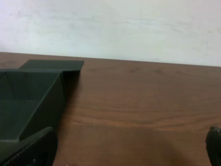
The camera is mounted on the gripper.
| the container at <10, 111> left/right of gripper | Left. |
| the container at <10, 111> approach depth from the gripper tips | 20.6 cm. |
